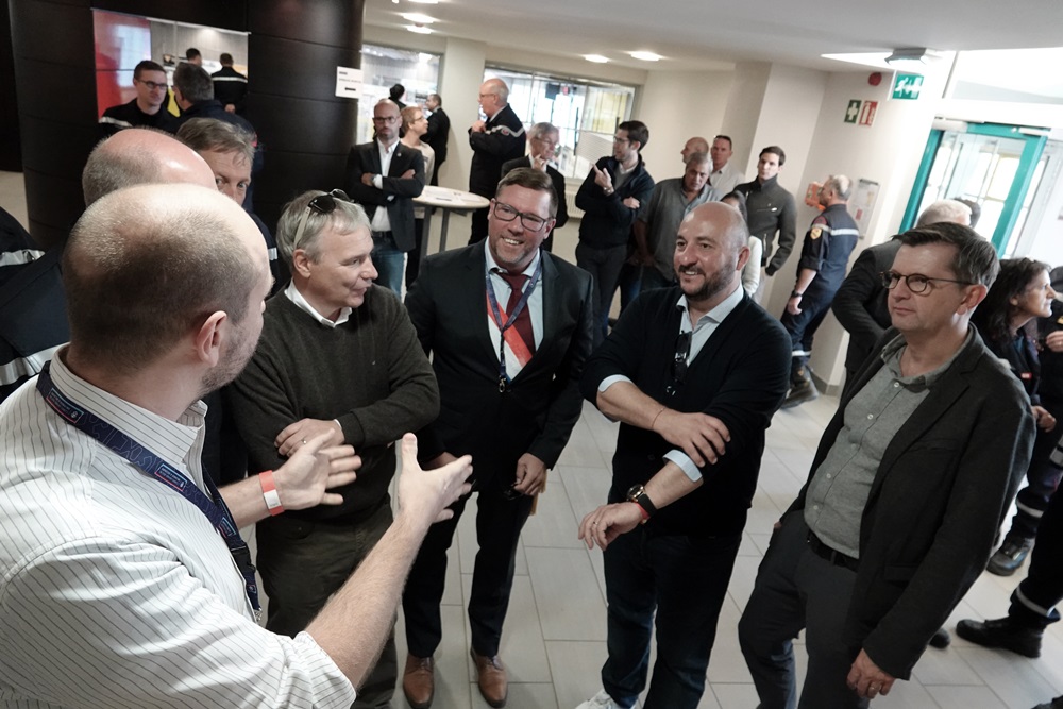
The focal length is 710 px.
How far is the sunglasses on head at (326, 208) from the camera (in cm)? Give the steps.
Opposite edges: (292, 248), (350, 199)
Real size ≈ 16.0 cm
Size in pixels = √((350 − 292)² + (248 − 199)²) = 76 px
Distance = focal length × real size / size in pixels = 710 × 16.0 / 76 = 149.5 cm
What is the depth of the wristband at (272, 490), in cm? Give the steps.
Opposite edges: (264, 471), (277, 515)
Real size ≈ 7.0 cm
Size in pixels = √((277 − 264)² + (515 − 471)²) = 46 px
Distance = focal length × real size / size in pixels = 710 × 7.0 / 46 = 108.0 cm
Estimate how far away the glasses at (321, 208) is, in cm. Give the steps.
Opposite edges: (292, 248), (351, 200)
Real size ≈ 16.1 cm
Size in pixels = √((351 − 292)² + (248 − 200)²) = 76 px
Distance = focal length × real size / size in pixels = 710 × 16.1 / 76 = 150.4 cm
